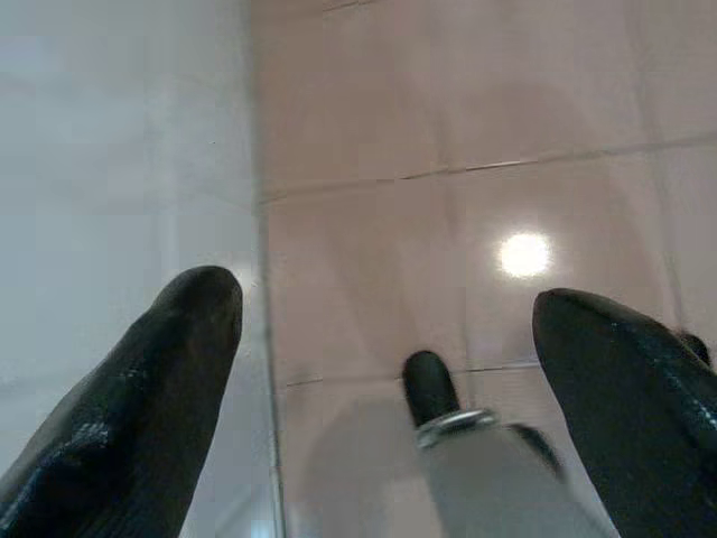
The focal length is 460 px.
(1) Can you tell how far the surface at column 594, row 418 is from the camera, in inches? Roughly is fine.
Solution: Somewhere near 3 in.
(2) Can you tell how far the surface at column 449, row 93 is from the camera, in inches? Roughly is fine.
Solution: Somewhere near 27 in.
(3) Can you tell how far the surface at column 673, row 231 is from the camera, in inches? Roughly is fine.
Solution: Somewhere near 24 in.
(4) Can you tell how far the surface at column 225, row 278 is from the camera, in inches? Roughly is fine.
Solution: Somewhere near 4 in.
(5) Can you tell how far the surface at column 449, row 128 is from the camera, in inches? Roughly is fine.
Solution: Somewhere near 27 in.
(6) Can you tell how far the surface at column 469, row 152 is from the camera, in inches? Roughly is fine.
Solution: Somewhere near 26 in.
